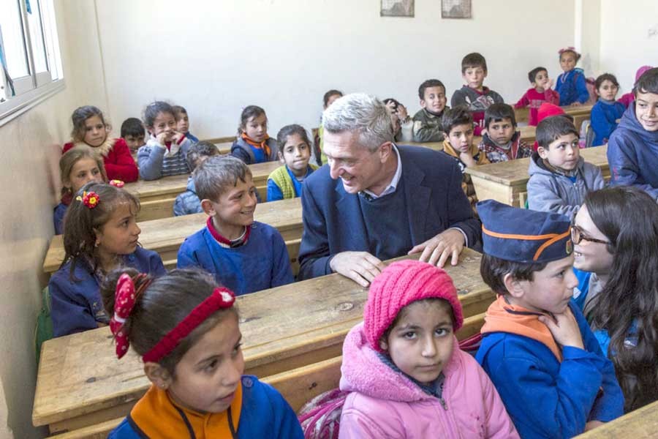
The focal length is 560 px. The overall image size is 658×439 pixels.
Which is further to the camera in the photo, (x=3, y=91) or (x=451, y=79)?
(x=451, y=79)

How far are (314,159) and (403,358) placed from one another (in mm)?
5900

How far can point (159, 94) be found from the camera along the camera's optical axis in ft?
20.2

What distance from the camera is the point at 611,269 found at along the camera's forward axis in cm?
162

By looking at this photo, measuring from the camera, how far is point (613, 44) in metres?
8.22

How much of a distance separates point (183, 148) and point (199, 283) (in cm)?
342

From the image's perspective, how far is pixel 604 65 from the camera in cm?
838

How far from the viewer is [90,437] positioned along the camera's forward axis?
46.8 inches

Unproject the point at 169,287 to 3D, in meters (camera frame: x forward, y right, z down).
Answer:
(1.14, -0.32, 0.14)

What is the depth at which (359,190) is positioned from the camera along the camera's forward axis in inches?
81.2

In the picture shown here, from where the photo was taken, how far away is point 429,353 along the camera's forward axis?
118 centimetres

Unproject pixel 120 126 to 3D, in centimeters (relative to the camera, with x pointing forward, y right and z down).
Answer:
(606, -226, -101)

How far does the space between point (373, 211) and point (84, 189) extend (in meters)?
1.08

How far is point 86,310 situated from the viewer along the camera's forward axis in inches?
75.0

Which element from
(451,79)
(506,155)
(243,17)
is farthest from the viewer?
(451,79)

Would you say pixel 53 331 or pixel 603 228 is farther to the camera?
pixel 53 331

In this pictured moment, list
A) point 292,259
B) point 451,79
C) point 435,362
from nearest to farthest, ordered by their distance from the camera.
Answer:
point 435,362 → point 292,259 → point 451,79

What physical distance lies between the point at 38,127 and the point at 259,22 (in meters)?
4.04

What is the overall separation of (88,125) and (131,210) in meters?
2.25

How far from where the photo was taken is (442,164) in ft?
7.20

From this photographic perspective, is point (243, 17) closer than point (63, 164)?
No

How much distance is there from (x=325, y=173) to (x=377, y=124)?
11.9 inches

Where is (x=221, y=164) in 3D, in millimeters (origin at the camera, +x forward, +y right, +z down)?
(2330, -450, -230)
